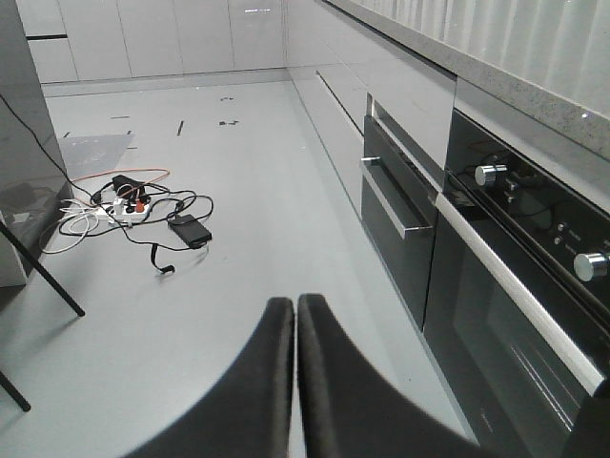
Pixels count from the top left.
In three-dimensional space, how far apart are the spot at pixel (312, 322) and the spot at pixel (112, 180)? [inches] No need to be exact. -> 88in.
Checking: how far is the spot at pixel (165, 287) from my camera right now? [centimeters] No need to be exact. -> 160cm.
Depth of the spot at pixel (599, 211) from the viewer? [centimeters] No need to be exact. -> 53cm.
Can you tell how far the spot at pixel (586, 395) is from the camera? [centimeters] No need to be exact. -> 59cm.
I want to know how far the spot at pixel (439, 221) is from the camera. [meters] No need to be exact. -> 1.00m.
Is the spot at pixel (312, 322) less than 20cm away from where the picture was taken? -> Yep.
